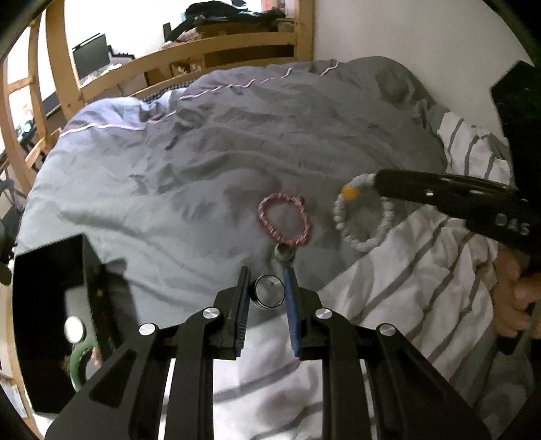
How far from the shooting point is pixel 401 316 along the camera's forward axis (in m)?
0.158

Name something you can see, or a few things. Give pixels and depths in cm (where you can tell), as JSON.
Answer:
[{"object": "grey duvet", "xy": [203, 169], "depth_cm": 27.5}, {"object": "silver ring", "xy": [269, 295]}, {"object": "open black jewelry box", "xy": [57, 305]}, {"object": "striped white sheet", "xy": [423, 288], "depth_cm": 17.8}, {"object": "pink bead bracelet", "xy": [284, 222]}]

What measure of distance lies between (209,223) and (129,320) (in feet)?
0.445

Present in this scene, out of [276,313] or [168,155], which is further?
[168,155]

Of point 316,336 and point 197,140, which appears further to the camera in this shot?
point 197,140

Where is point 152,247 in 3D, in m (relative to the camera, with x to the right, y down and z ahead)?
(-0.127, 0.024, 0.202)

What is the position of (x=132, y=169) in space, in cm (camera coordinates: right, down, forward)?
(-22.4, -9.1, 28.1)

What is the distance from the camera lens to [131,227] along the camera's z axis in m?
0.206

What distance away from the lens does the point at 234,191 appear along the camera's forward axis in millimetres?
247

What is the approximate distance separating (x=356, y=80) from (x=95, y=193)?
71.1cm

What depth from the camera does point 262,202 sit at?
0.244 m

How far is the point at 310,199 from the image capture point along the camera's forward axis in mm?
245

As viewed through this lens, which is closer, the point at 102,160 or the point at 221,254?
the point at 221,254

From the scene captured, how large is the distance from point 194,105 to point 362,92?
0.381 meters

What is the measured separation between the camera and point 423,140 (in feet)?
0.955

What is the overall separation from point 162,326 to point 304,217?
0.611 ft

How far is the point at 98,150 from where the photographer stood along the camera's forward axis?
0.289 m

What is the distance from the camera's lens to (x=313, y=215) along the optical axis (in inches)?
9.24
